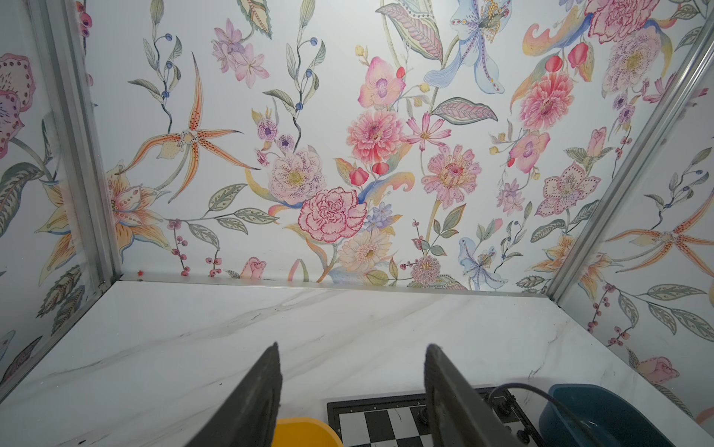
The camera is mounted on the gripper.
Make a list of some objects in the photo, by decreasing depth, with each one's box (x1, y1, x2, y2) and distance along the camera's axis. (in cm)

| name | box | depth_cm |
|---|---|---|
| blue bowl | [539, 384, 674, 447] | 41.3 |
| black and white chessboard | [327, 388, 544, 447] | 35.1 |

